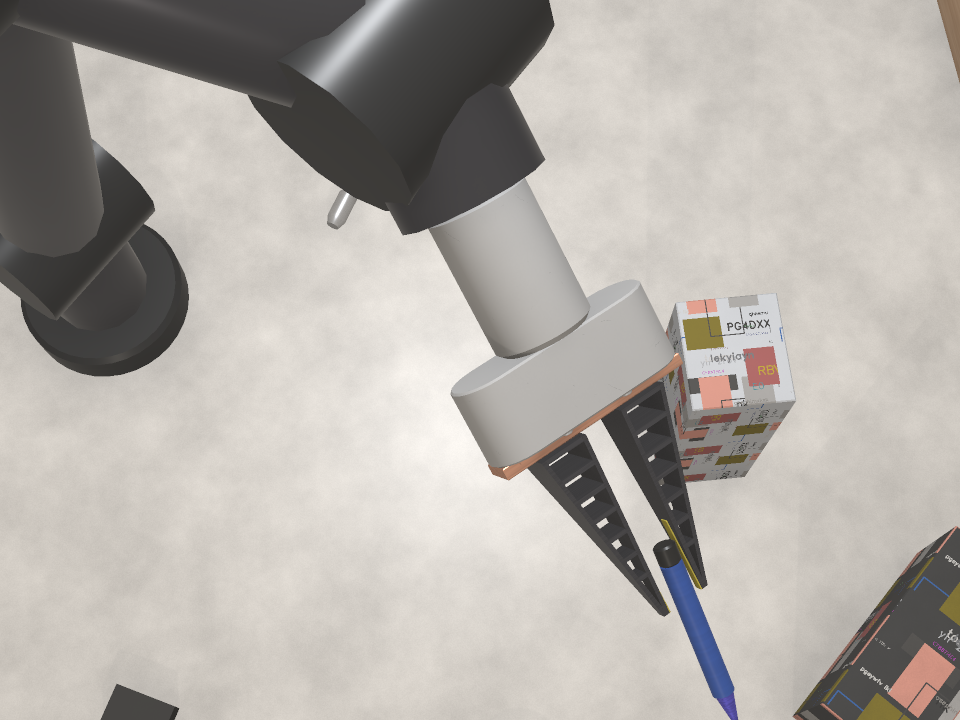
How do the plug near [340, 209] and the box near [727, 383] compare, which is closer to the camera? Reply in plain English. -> Going with the box.
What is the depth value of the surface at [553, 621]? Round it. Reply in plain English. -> The camera is 101 cm from the surface at [553, 621].
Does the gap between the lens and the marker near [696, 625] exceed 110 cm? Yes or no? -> no
